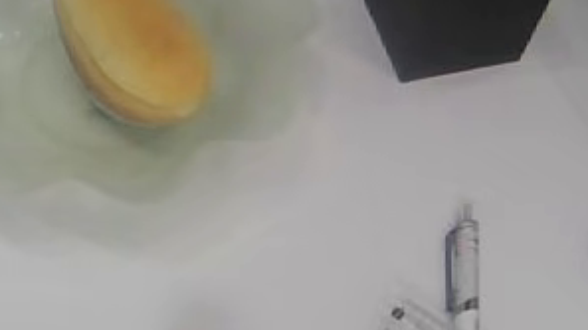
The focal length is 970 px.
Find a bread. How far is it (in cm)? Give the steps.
Position in the image: (141, 58)
Edges: (75, 67), (172, 2)
Apparent size = sqrt((172 - 75)**2 + (67 - 2)**2) = 117 px
Actual size ~ 5.9 cm
Distance = focal length * actual size / apparent size = 970 * 5.9 / 117 = 48.9 cm
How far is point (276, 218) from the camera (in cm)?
49.7
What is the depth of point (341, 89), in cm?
54.0
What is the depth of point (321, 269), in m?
0.482
